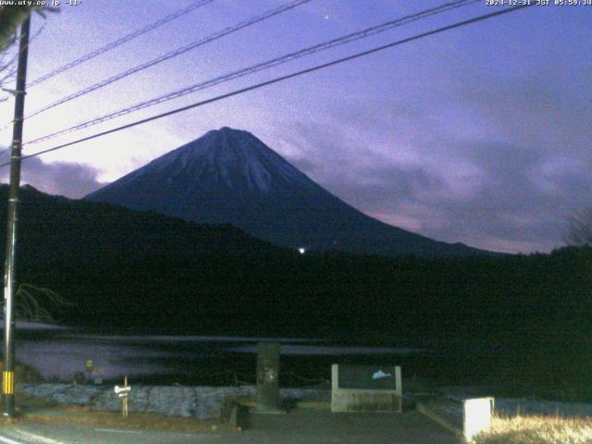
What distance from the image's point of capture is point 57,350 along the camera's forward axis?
56344 mm

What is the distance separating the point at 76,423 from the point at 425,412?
8.08 metres

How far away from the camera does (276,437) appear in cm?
1566

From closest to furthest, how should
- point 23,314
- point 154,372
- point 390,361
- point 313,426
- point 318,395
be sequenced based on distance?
point 313,426
point 318,395
point 23,314
point 154,372
point 390,361

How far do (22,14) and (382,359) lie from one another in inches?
1905

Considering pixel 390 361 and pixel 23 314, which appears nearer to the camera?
pixel 23 314

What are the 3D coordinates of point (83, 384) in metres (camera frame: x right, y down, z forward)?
(-7.83, 5.99, 30.81)

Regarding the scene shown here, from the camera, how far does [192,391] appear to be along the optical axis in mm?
27891

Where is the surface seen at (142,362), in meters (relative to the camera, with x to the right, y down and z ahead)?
(-9.20, 8.42, 50.16)

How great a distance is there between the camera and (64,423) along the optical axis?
17344 mm

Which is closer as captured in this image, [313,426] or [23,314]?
[313,426]

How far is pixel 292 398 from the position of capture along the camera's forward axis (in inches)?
953

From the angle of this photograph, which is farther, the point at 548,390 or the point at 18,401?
the point at 548,390

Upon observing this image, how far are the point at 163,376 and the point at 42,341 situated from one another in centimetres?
2565

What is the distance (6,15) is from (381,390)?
1383 cm

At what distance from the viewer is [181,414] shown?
71.2 feet

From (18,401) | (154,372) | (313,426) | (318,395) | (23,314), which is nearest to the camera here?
(313,426)

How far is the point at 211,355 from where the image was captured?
55.8 metres

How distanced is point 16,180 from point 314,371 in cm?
3158

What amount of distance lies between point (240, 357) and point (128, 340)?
54.1 feet

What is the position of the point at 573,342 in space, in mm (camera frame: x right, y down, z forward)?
(23040, 10039, 69438)

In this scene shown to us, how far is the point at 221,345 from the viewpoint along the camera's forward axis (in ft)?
213

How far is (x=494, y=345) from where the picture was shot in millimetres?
70312
